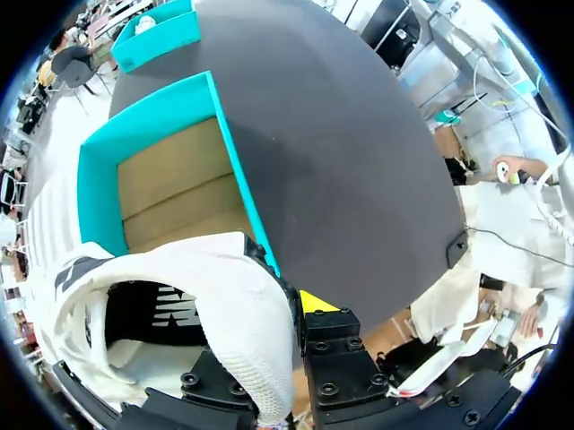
Q: Farther one, the spot at pixel <313, 314> or the spot at pixel <158, 211>?
A: the spot at pixel <158, 211>
Q: Depth reading at the spot at pixel <183, 146>? No need to be exact.
A: 337 millimeters
Q: So which is further, the spot at pixel <343, 90> or the spot at pixel <152, 207>?
A: the spot at pixel <343, 90>
Q: How far does the spot at pixel <217, 222> lie from the point of view of this shot? No need to be exact.
A: 336 millimeters
Q: What's the camera's distance to the spot at pixel <411, 219>? No need to be exact.
A: 408 millimeters
